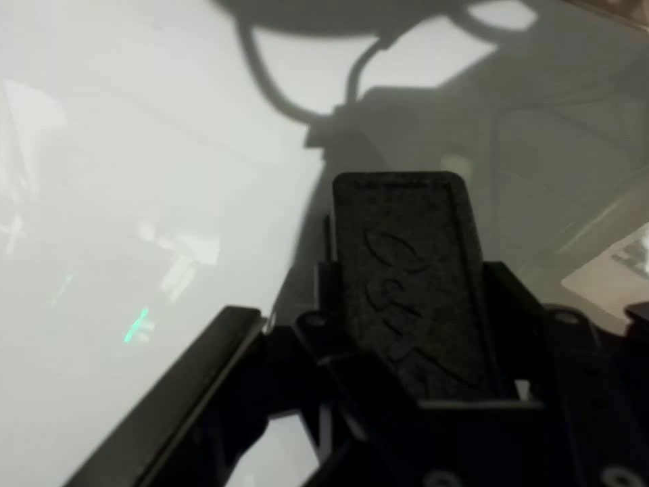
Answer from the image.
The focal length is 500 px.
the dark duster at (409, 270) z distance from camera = 15.7 cm
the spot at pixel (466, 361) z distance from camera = 14.3 cm
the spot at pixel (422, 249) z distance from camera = 16.1 cm
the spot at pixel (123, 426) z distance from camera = 8.7 cm
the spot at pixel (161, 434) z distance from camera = 8.5 cm
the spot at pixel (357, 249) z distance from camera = 16.1 cm
